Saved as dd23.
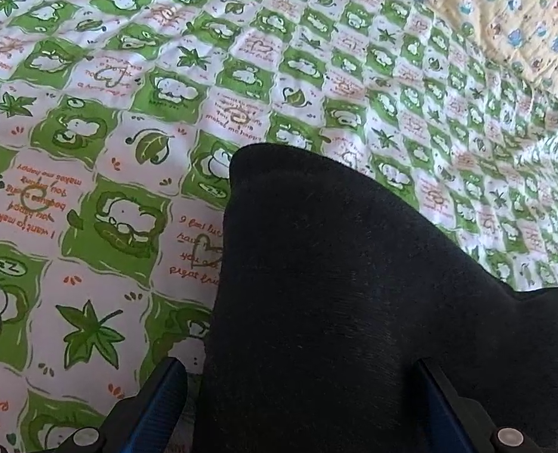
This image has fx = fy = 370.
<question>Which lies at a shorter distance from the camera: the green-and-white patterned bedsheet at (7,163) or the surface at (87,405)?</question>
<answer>the surface at (87,405)</answer>
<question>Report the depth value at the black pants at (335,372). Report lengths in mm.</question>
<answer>around 93 millimetres</answer>
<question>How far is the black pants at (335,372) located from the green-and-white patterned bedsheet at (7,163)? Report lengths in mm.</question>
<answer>around 164 millimetres</answer>
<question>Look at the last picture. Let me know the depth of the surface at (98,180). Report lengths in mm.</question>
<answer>around 154 millimetres</answer>
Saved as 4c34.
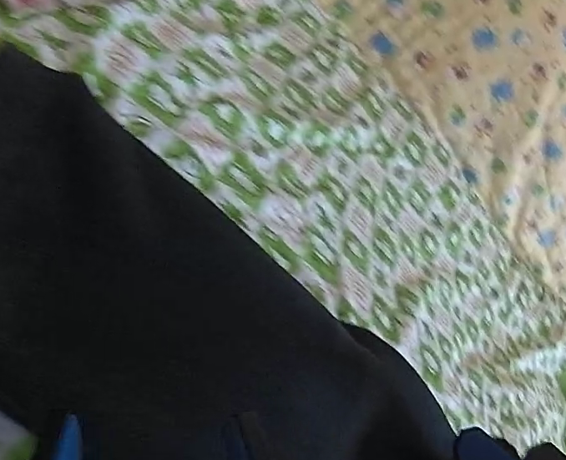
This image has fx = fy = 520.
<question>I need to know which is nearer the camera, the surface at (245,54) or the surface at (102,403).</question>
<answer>the surface at (102,403)</answer>
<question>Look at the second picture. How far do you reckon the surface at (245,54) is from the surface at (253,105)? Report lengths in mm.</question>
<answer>around 93 millimetres</answer>
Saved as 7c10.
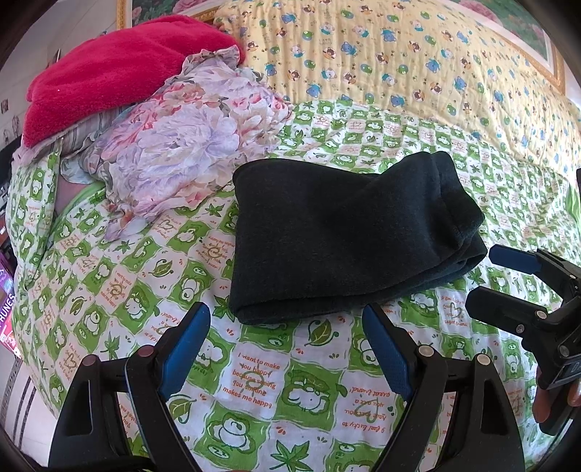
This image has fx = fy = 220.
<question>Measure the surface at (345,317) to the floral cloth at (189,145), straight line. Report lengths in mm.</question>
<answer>around 318 millimetres</answer>
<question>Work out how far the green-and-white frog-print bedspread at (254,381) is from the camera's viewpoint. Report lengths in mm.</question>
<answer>around 132 millimetres</answer>
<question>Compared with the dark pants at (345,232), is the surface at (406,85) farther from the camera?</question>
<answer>yes</answer>
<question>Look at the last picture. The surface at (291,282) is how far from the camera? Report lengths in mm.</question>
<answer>around 138 millimetres</answer>
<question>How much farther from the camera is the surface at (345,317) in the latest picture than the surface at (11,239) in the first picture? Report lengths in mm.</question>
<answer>49 millimetres</answer>
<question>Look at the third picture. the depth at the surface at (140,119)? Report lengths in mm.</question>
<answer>around 277 millimetres</answer>
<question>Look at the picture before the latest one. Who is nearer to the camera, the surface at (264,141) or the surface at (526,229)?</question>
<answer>the surface at (264,141)</answer>
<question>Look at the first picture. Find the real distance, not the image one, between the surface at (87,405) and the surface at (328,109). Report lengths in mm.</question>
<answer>around 250 millimetres</answer>
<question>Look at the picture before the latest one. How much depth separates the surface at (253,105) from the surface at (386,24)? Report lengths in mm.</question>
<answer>around 207 millimetres</answer>
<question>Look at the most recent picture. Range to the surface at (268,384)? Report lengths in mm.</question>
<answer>around 131 millimetres</answer>
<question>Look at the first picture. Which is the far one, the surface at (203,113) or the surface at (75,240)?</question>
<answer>the surface at (203,113)</answer>
